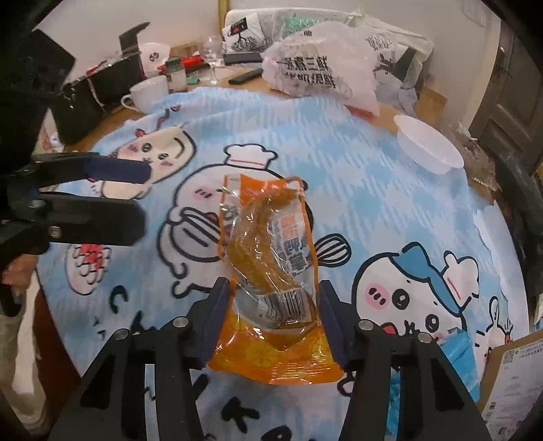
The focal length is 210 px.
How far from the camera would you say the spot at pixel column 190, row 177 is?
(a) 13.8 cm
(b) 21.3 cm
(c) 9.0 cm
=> b
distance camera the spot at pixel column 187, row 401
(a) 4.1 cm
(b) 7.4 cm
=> a
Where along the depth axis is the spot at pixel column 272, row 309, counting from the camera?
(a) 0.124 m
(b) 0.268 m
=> a
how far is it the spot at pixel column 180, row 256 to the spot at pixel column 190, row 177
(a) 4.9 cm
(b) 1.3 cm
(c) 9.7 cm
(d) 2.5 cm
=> c
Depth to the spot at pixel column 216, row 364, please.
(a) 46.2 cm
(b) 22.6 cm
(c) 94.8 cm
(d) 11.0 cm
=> d
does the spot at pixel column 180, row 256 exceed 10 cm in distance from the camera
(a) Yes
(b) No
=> a
